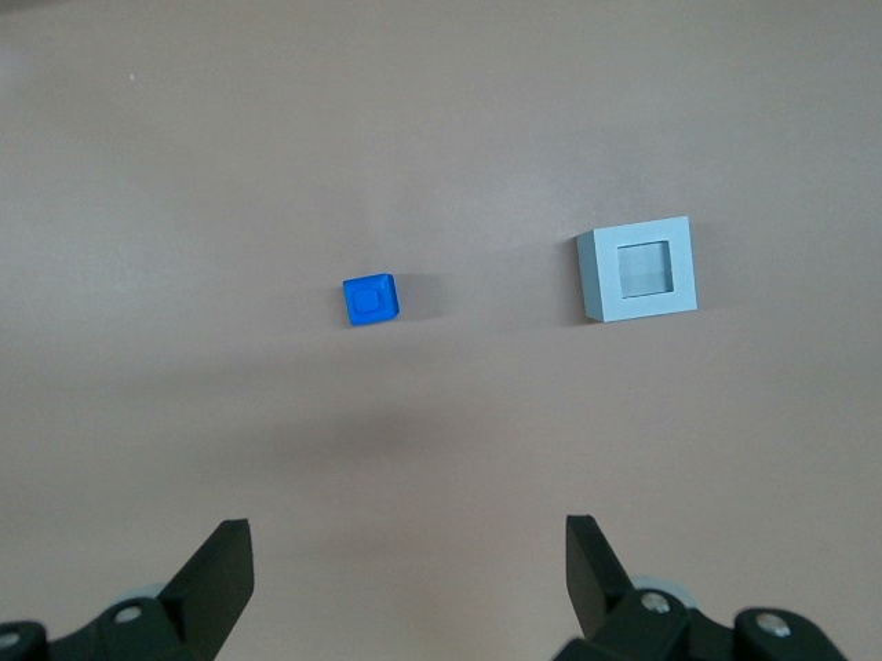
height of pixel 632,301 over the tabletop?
Roughly 7.8 centimeters
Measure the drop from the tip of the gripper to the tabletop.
Roughly 44.8 centimeters
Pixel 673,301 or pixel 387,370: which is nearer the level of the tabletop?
Pixel 387,370
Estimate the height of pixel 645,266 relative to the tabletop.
Roughly 7.4 centimeters
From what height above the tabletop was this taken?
Roughly 59.8 centimeters
